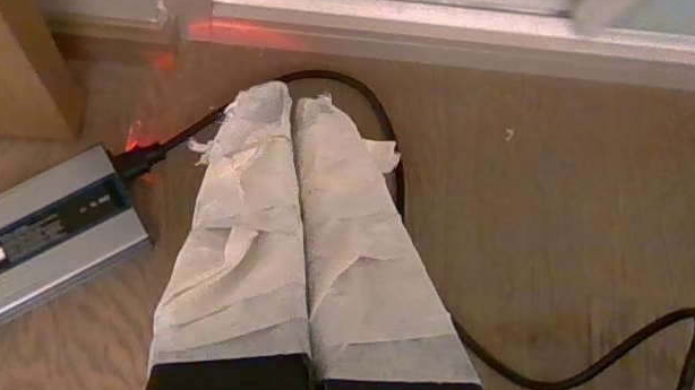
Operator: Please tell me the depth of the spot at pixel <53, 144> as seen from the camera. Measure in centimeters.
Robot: ~72.9 cm
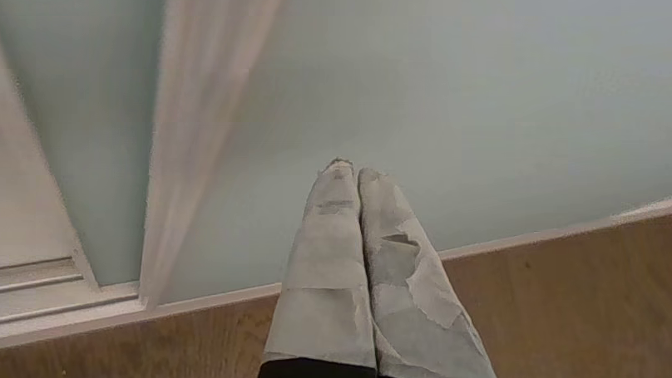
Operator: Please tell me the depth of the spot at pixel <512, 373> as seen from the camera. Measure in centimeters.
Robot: ~108.4 cm
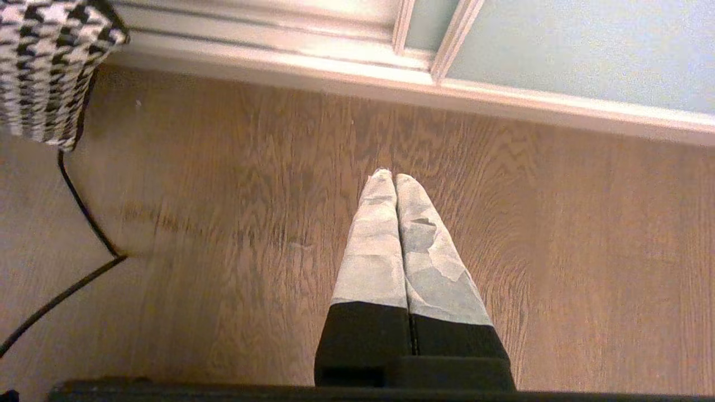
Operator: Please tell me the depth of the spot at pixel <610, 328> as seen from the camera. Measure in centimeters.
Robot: ~66.8 cm
